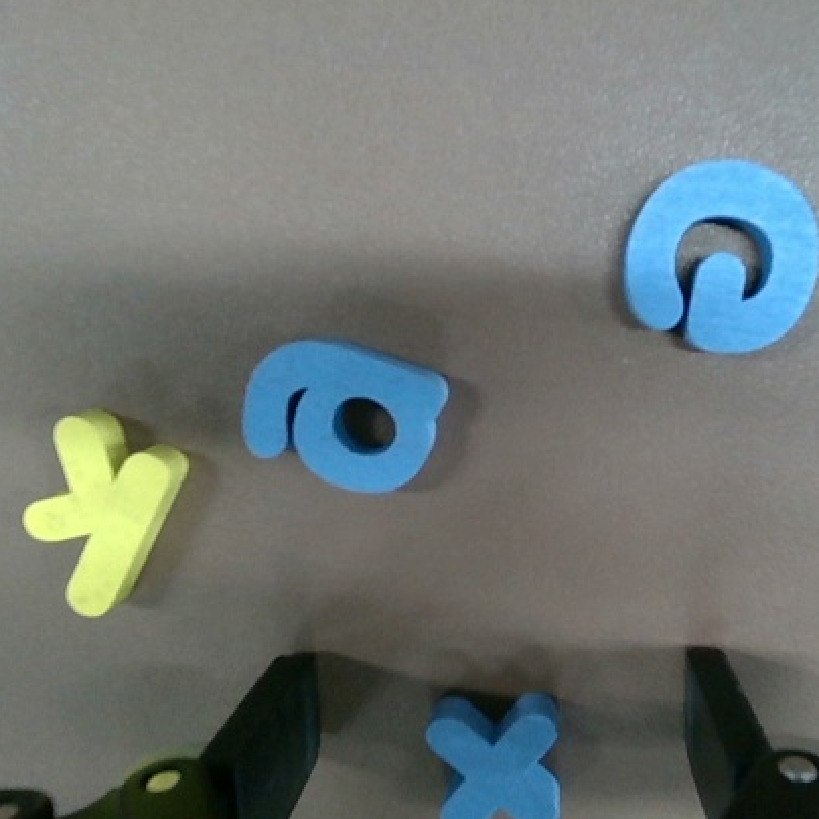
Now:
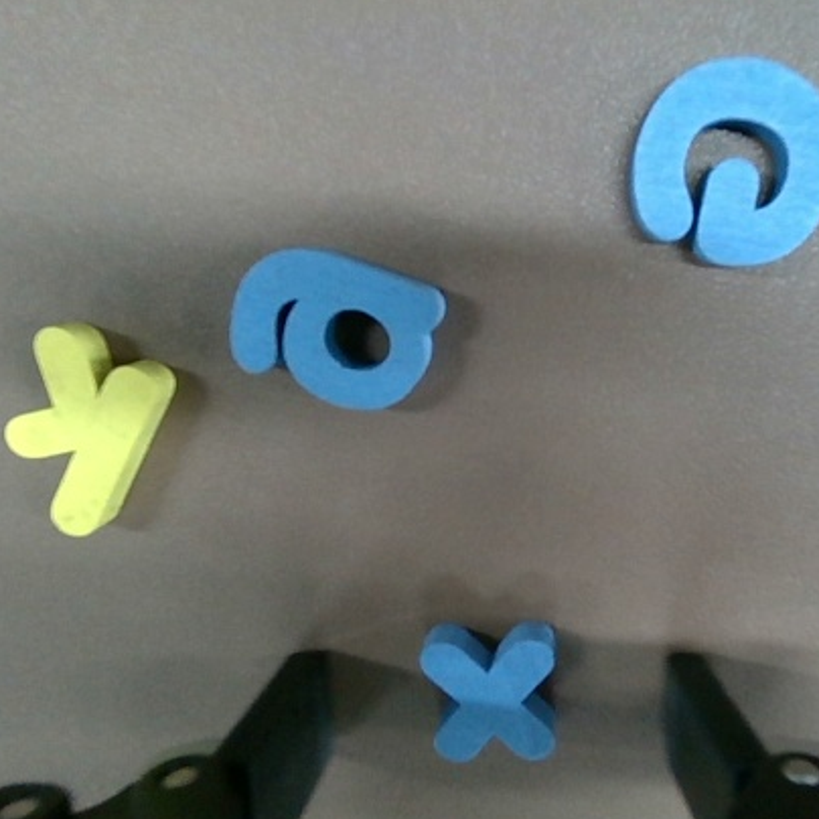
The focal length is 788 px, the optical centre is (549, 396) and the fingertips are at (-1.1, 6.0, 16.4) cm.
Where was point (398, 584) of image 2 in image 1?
[403, 657]
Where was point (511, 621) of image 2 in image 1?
[515, 693]
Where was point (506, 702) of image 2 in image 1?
[510, 774]
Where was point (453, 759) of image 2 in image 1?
out of view
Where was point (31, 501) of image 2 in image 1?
[47, 581]
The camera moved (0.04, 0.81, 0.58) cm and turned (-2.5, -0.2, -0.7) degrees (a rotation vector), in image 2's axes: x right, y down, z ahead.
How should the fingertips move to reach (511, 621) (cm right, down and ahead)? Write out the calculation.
Match in image 1: (515, 693)
Lens distortion: small
Corrected for the turn = (515, 693) rotated by (2.5, 0.2, 0.7) degrees = (515, 654)
Shift in y = 654 − 621 = 33 px
Pixels from centre = 654 − 396 = 258 px
Depth = (focal length × move down − pixels from centre × move ahead) / shift = (788 × 0.81 − 258 × 0.58) / 33 = (638.28 − 149.64) / 33 = 488.64 / 33 = 14.8 cm
Right of the camera = (x − centre x) × depth / focal length = (511 − 549) × 14.8 / 788 = -0.7 cm
Down from the camera = (y − centre y) × depth / focal length = (621 − 396) × 14.8 / 788 = 4.2 cm
Offset = (right, down, depth) − fingertips = (-0.7, 4.2, 14.8) − (-1.1, 6.0, 16.4) = (0.4, -1.8, -1.6) cm
Is that point where the fingertips would close? no
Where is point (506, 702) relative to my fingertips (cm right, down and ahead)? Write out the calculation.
Match in image 1: (510, 774)
Lens distortion: small
Corrected for the turn = (510, 774) rotated by (2.5, 0.2, 0.7) degrees = (509, 732)
Shift in y = 732 − 702 = 30 px
Pixels from centre = 732 − 396 = 336 px
Depth = (focal length × move down − pixels from centre × move ahead) / shift = (788 × 0.81 − 336 × 0.58) / 30 = (638.28 − 194.88) / 30 = 443.4 / 30 = 14.8 cm
Right of the camera = (x − centre x) × depth / focal length = (506 − 549) × 14.8 / 788 = -0.8 cm
Down from the camera = (y − centre y) × depth / focal length = (702 − 396) × 14.8 / 788 = 5.7 cm
Offset = (right, down, depth) − fingertips = (-0.8, 5.7, 14.8) − (-1.1, 6.0, 16.4) = (0.3, -0.3, -1.6) cm
Is that point where the fingertips would close? yes
